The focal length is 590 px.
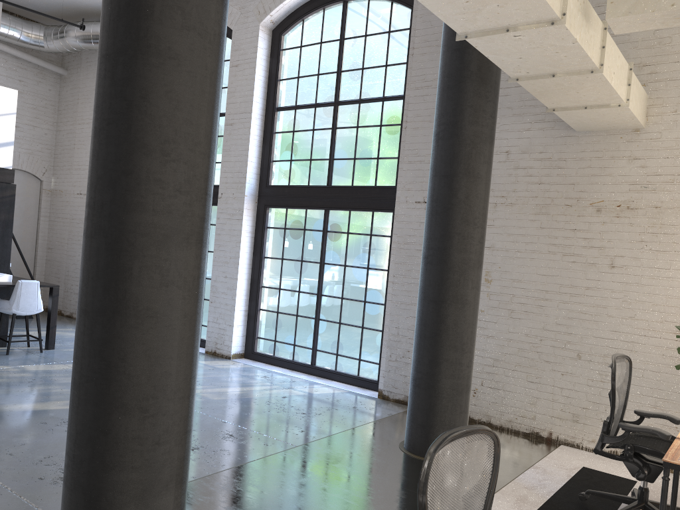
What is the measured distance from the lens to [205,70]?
2471 millimetres

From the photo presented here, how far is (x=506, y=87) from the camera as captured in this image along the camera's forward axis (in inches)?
240

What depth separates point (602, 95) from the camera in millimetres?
4457

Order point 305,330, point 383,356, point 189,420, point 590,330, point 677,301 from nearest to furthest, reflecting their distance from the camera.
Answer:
point 189,420
point 677,301
point 590,330
point 383,356
point 305,330

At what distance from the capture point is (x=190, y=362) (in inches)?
101

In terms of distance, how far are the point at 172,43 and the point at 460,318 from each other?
329 cm

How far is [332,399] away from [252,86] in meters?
4.50

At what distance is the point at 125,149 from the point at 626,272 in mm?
4611

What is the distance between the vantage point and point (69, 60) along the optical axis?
11217 millimetres

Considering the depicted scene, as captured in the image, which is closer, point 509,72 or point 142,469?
point 142,469

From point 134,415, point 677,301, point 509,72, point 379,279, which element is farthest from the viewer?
point 379,279

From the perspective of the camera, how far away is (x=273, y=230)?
8.38 m

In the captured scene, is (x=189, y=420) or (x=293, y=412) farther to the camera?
(x=293, y=412)

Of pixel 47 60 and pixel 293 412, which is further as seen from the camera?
pixel 47 60

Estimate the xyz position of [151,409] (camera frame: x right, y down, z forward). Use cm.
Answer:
(-77, 60, 241)

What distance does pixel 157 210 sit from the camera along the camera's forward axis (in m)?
2.38

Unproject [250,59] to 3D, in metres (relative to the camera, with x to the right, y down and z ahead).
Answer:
(-1.27, -2.89, 8.33)

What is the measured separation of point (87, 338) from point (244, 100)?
6519mm

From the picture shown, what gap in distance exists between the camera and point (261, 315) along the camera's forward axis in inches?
333

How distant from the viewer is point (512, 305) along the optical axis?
5.97 metres

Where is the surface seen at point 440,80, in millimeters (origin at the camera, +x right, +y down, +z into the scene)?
(856, -1567, 5011)

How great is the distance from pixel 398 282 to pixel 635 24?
388 cm

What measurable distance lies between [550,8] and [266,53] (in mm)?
5988
